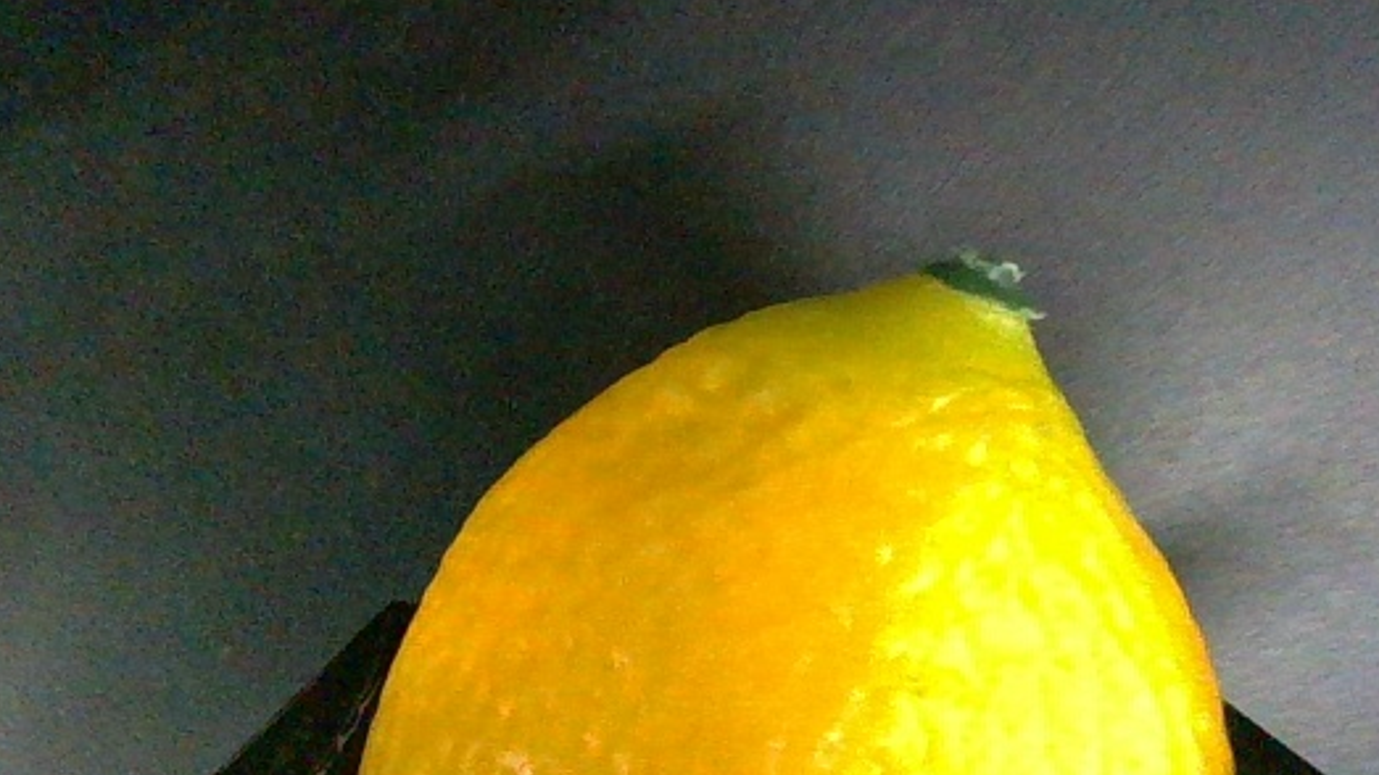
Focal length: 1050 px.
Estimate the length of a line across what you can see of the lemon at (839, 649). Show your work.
True span ≈ 5.4 cm
Opposite edges: (399, 649), (1206, 649)
Span in pixels = 1206 − 399 = 807 px
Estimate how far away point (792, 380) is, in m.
0.067
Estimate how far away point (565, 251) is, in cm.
12.8
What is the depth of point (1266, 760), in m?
0.075
